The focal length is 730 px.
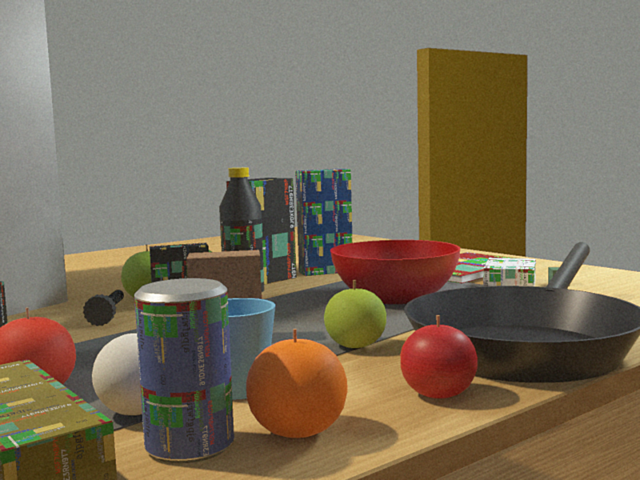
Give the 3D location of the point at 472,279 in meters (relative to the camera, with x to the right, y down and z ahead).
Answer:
(0.233, 0.061, 1.118)

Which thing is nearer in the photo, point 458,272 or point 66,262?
point 458,272

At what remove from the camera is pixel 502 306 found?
85.5 cm

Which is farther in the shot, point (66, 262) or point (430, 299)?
point (66, 262)

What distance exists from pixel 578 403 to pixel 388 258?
1.544 ft

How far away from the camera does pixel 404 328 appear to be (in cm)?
85.4

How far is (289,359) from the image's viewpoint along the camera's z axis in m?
0.534

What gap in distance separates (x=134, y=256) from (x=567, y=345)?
63.0cm

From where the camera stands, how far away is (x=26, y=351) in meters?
0.625

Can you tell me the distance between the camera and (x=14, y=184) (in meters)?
0.983

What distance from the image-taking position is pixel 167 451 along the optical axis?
0.514m

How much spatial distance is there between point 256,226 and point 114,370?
51.0 cm

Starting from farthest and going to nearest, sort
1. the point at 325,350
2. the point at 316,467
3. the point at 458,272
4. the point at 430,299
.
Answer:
the point at 458,272
the point at 430,299
the point at 325,350
the point at 316,467

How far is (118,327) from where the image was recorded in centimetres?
90.5

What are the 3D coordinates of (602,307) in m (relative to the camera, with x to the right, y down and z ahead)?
(0.307, 0.073, 0.794)

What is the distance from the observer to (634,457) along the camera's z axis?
93.97 inches

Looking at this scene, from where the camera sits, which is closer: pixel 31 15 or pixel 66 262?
pixel 31 15

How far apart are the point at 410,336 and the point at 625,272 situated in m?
0.661

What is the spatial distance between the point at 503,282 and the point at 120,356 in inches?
24.63

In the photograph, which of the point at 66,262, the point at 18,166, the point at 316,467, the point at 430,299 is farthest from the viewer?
the point at 66,262

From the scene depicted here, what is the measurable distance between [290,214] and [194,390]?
678 millimetres

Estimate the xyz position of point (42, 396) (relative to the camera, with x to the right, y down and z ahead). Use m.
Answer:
(-0.186, 0.105, 0.490)

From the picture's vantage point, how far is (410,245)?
1083mm
